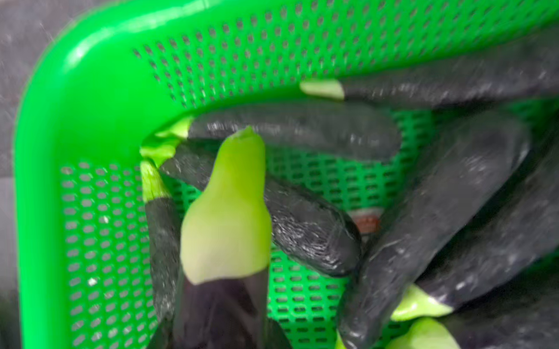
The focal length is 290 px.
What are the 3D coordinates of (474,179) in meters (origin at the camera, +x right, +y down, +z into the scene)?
(0.095, 0.002, 0.167)

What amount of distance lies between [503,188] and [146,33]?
0.641 feet

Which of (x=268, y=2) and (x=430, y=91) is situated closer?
(x=268, y=2)

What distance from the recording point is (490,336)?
175mm

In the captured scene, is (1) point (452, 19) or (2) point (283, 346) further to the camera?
(1) point (452, 19)

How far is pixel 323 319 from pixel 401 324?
0.046 metres

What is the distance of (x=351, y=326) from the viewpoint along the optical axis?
16.9 centimetres

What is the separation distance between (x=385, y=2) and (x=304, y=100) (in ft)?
0.187

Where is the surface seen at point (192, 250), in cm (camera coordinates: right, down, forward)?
(-2.3, 1.8, 7.1)

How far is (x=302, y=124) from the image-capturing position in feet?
0.553

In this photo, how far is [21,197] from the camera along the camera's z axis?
0.411ft

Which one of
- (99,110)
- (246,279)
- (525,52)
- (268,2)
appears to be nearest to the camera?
(246,279)

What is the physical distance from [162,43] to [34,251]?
118 millimetres

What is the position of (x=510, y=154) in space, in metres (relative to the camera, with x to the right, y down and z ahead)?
(0.110, -0.009, 0.167)

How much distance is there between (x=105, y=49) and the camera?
0.131 metres

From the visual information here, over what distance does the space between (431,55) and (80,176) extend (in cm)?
21.7

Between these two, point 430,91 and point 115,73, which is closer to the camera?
point 115,73

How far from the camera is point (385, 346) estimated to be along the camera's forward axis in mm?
200

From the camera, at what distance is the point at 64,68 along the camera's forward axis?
0.127m

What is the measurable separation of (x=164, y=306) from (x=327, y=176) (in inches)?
5.40

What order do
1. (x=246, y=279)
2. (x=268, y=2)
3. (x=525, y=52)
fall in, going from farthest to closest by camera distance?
(x=525, y=52) → (x=268, y=2) → (x=246, y=279)

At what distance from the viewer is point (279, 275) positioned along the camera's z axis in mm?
205

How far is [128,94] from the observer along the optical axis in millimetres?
159
